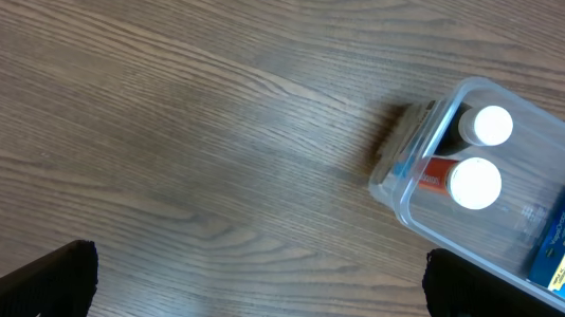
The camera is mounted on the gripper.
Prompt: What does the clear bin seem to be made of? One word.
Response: Plastic

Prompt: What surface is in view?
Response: A brown wood-grain surface

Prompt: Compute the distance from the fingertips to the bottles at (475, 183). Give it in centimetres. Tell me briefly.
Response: Estimated at 19.1 centimeters.

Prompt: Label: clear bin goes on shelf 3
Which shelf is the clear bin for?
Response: The clear bin goes on shelf 3.

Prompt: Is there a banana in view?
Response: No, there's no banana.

